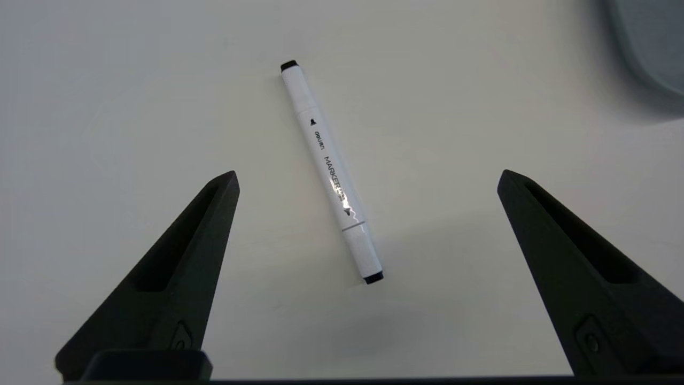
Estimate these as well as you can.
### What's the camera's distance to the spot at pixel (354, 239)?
About 212 mm from the camera.

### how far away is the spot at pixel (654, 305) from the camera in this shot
Around 67 mm.

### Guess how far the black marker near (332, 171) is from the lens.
I'd estimate 217 mm.

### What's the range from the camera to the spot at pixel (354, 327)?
Estimated at 222 mm.

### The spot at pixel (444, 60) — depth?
About 237 mm.

